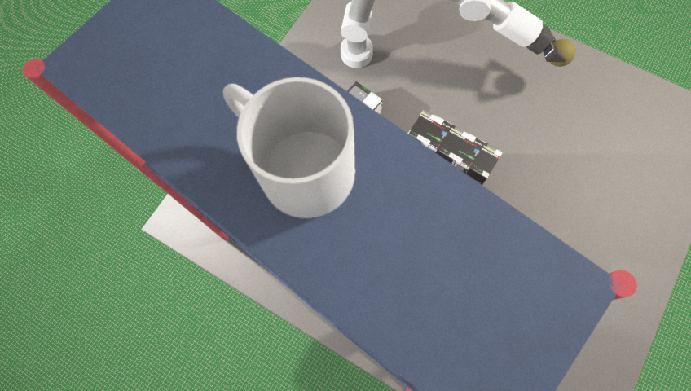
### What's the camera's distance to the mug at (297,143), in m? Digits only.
0.388

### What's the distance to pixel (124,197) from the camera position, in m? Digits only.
2.059

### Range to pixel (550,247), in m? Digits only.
0.360

